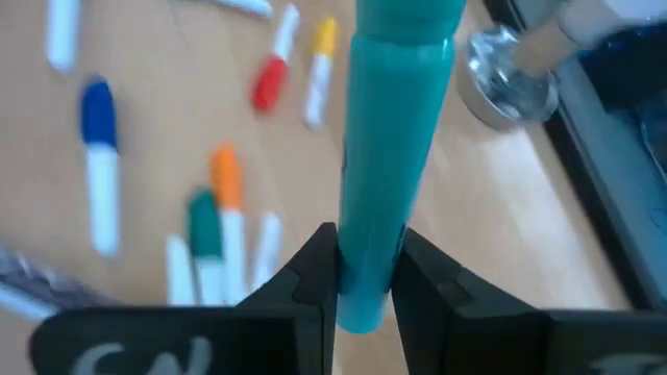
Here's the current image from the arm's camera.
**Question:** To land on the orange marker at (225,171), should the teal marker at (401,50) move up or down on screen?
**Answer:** down

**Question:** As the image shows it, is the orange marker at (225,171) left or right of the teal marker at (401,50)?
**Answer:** left

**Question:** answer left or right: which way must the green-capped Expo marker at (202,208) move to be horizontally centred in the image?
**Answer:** right

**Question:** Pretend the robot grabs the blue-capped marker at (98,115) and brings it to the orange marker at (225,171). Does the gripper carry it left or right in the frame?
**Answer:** right

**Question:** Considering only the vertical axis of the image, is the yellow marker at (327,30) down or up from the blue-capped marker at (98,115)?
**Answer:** up

